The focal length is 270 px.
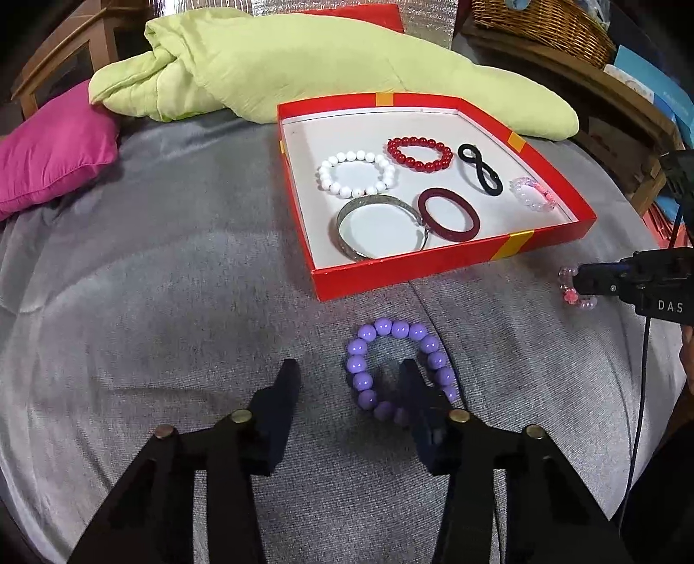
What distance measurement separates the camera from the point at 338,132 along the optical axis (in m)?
0.25

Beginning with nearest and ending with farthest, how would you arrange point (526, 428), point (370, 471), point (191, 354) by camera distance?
point (526, 428), point (370, 471), point (191, 354)

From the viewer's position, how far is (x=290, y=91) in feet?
0.83

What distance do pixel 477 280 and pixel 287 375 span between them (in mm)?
127

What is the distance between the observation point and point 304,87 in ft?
0.83

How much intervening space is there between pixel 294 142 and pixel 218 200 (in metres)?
0.11

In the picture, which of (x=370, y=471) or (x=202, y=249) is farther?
(x=202, y=249)

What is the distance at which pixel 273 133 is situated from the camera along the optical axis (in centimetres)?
27.4

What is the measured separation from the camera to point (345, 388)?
0.401 ft

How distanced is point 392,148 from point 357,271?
0.16m

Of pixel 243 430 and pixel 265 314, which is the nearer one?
pixel 243 430

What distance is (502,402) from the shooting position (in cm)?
11.5

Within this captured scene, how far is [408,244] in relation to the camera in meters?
0.17

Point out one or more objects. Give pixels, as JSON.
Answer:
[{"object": "purple bracelet", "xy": [382, 327]}]

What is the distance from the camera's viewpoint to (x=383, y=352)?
0.13m

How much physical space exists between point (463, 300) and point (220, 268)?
0.15 m

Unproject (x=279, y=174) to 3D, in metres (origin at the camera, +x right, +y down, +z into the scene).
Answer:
(-0.061, -0.112, 0.219)

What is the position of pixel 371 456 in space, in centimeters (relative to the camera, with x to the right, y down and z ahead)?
(1.1, 7.2, 10.5)
